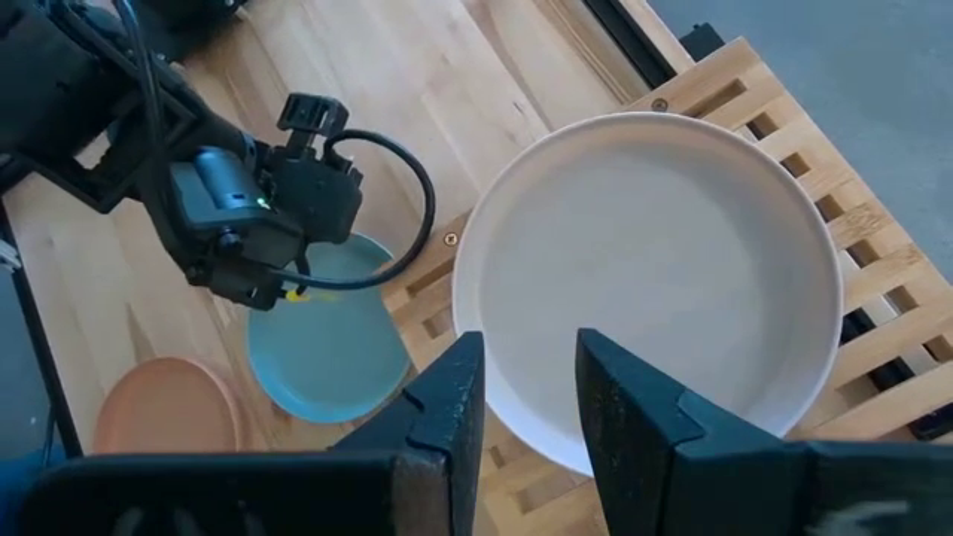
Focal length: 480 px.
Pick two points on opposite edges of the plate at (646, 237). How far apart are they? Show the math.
Actual size ≈ 18.8 cm
Edges: (454, 324), (832, 248)
Size in the image = √((832 - 454)² + (324 - 248)²) = 386 px
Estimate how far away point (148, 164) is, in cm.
25.3
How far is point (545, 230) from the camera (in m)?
0.276
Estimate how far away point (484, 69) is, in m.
0.485
